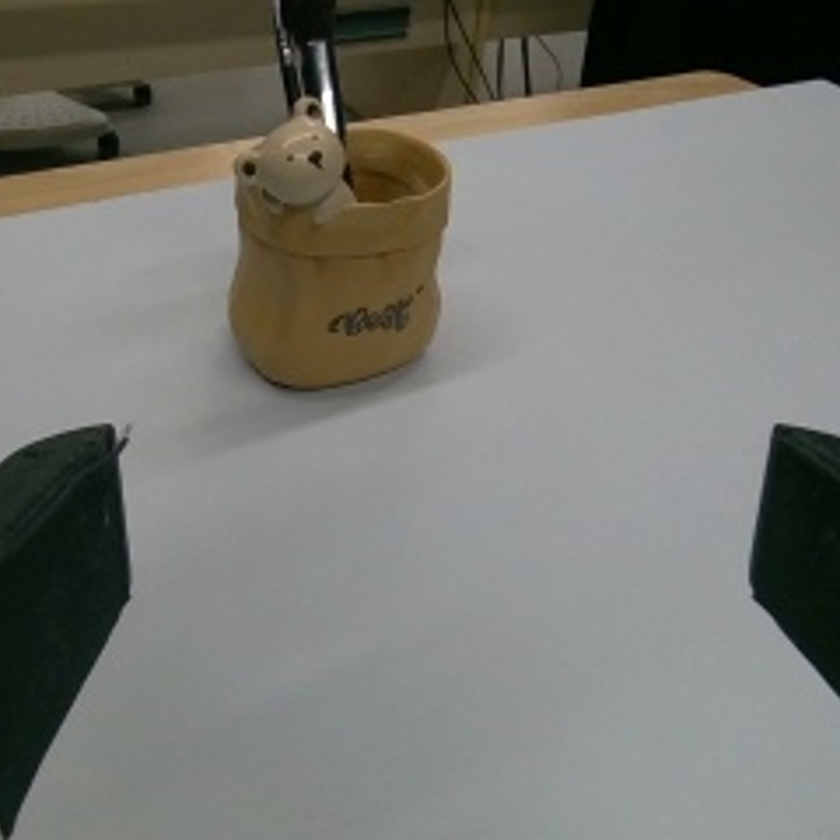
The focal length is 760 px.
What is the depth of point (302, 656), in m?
0.214
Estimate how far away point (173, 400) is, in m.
0.292
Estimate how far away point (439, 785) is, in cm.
18.9
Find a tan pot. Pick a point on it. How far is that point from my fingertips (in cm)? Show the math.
Where the fingertips would meet: pixel (426, 471), depth ≈ 11.4 cm
Tan pot: pixel (337, 302), depth ≈ 27.1 cm
Ahead = object depth − fingertip depth = 27.1 − 11.4 = 15.7 cm
Right of the fingertips ≈ -1.8 cm
Down from the fingertips ≈ -5.0 cm
Straight-line distance = √(ahead² + right² + down²) = √(15.7² + (-1.8)² + (-5.0)²) = 16.6 cm
